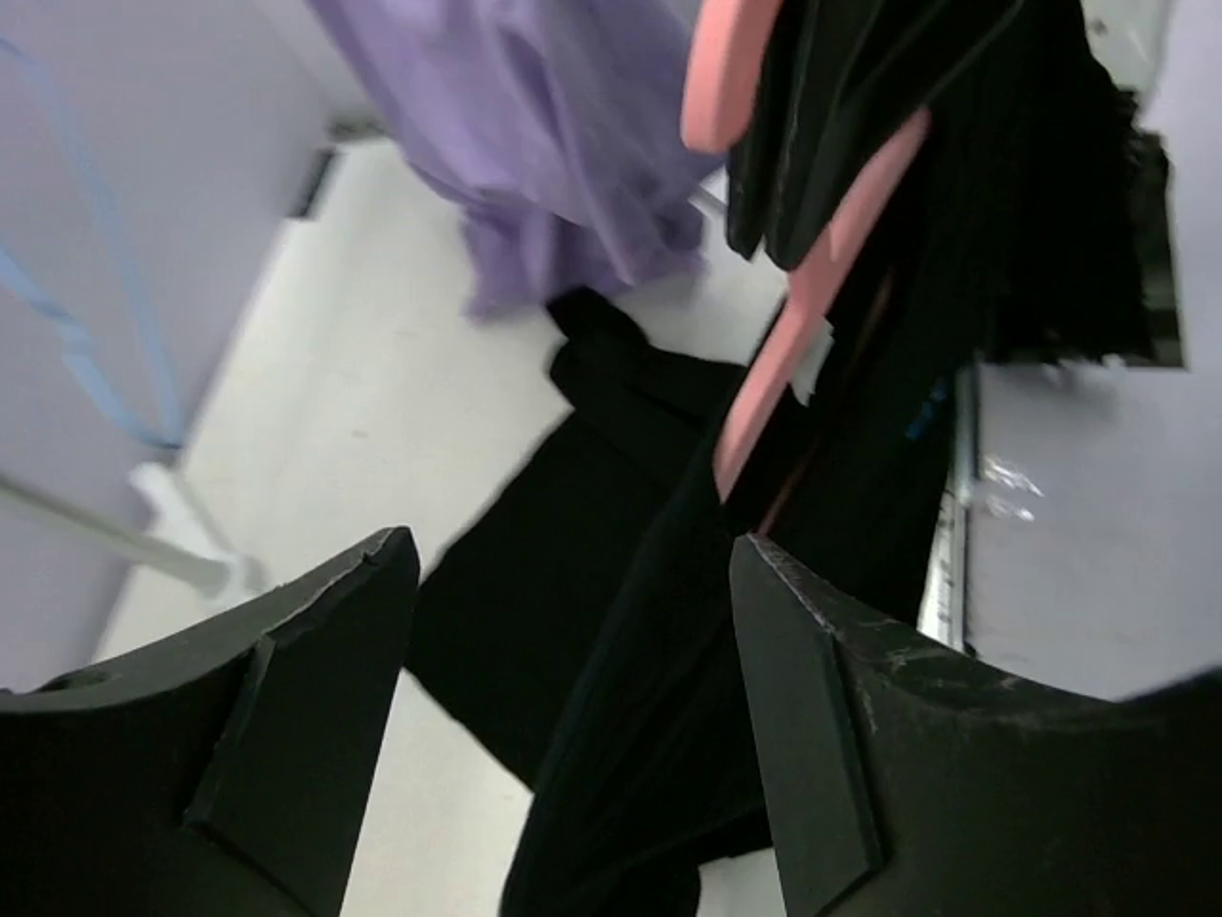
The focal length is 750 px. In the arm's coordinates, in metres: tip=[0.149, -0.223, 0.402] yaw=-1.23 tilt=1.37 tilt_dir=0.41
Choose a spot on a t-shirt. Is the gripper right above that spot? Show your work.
T-shirt: pixel (652, 669)
Where the gripper would land: (661, 635)
Offset right in the picture: about -0.006 m
Offset up in the picture: about -0.007 m
Picture right, in the arm's axes = (cos(yaw), sin(yaw)) = (cos(-1.23), sin(-1.23)) = (0.334, -0.942)
Picture up, in the arm's axes = (-sin(yaw), cos(yaw)) = (0.942, 0.334)
Move = offset right * picture right + offset up * picture up = -0.006 * (0.334, -0.942) + (-0.007) * (0.942, 0.334) = (-0.009, 0.003) m
Goal = tip + move = (0.149, -0.223) + (-0.009, 0.003) = (0.140, -0.220) m
Distance to move = sqrt((-0.009)^2 + 0.003^2) = 0.009 m
Lined up (within 0.02 m)? 0.009 < 0.02, so yes
